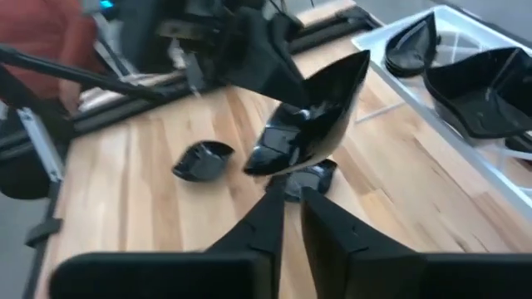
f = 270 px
The glossy black mini plate @ (202, 163) is approximately 74 millimeters in width.
Between the glossy black mini plate @ (202, 163) and the red sweater, the lens is nearest to the glossy black mini plate.
The glossy black mini plate @ (202, 163) and the red sweater @ (60, 28) are 961 millimeters apart.
